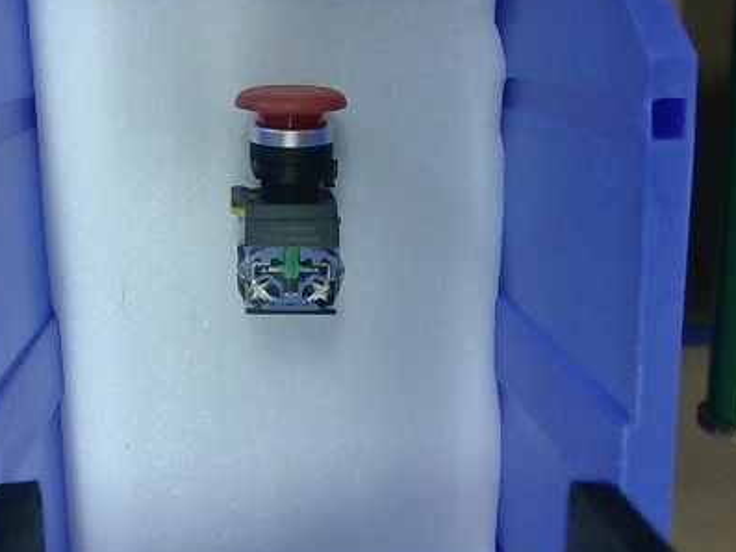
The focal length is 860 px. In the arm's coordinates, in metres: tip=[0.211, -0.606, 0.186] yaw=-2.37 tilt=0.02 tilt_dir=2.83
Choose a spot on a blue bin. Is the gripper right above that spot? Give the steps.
Blue bin: at (597, 121)
Spot straight below the gripper: (280, 301)
Error right in the picture ≈ 0.086 m
Error up in the picture ≈ 0.064 m
Picture right, in the arm's axes = (cos(yaw), sin(yaw)) = (cos(-2.37), sin(-2.37)) = (-0.717, -0.697)
Picture up, in the arm's axes = (-sin(yaw), cos(yaw)) = (0.697, -0.717)
Move = error right * picture right + error up * picture up = 0.086 * (-0.717, -0.697) + 0.064 * (0.697, -0.717) = (-0.017, -0.106) m
Goal = tip + move = (0.211, -0.606) + (-0.017, -0.106) = (0.194, -0.712) m
Length of the move = sqrt((-0.017)^2 + (-0.106)^2) = 0.107 m
Lined up (within 0.02 m)? 0.107 >= 0.02, so no
